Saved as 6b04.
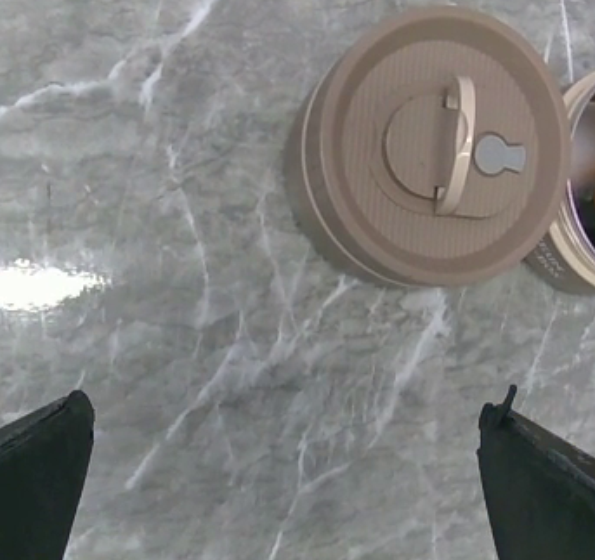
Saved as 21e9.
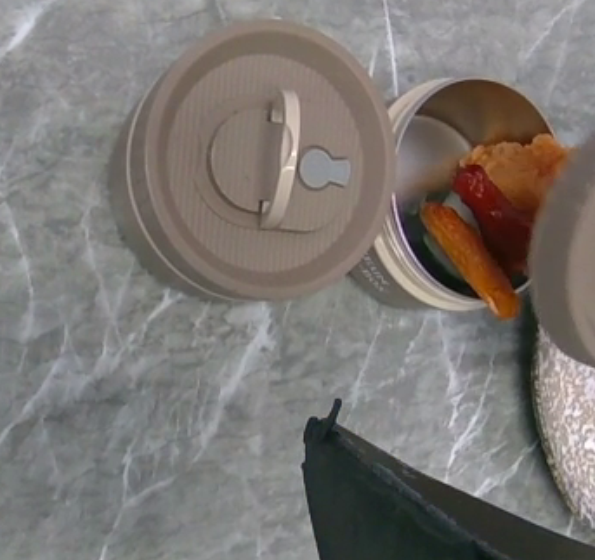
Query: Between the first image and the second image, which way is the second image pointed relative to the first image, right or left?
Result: right
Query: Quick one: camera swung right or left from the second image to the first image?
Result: left
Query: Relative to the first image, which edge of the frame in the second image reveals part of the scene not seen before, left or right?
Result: right
